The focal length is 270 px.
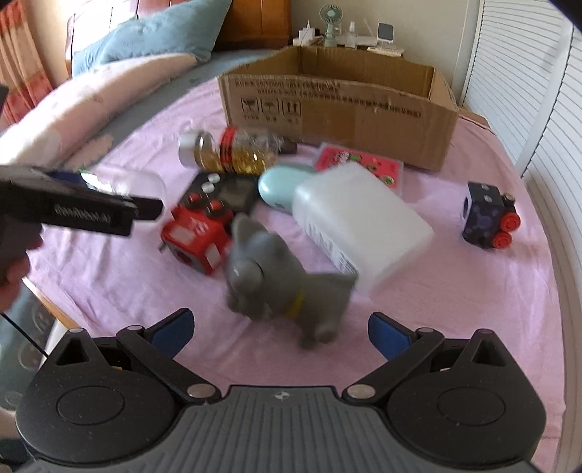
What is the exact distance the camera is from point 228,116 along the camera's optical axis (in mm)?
286

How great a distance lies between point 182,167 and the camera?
275 millimetres

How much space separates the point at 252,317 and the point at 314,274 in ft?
0.132

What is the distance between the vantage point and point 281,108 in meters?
0.256

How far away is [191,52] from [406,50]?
960 millimetres

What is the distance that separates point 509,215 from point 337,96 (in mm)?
185

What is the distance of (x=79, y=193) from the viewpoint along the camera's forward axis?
119 mm

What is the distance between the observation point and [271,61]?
1.090 feet

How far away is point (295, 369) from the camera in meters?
0.146

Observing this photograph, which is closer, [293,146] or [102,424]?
[102,424]

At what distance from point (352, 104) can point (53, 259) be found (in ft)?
1.097

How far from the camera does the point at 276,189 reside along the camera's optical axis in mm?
213

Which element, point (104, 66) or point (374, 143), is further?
point (104, 66)

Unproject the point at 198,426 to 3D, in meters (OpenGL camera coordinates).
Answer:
(-0.017, -0.035, -0.044)

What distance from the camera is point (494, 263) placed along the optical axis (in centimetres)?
17.9

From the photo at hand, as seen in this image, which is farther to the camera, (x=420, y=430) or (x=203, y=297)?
(x=203, y=297)

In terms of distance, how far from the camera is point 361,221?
16.0 centimetres

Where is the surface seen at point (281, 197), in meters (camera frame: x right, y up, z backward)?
(-0.001, 0.041, -0.211)

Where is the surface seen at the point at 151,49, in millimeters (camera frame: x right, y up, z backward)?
(-551, 836, -801)

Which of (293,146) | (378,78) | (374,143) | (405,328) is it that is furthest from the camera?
(378,78)

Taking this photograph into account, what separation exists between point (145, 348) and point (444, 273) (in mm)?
195

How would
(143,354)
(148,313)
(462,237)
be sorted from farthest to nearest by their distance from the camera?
(462,237), (148,313), (143,354)

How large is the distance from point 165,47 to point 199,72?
0.836 feet
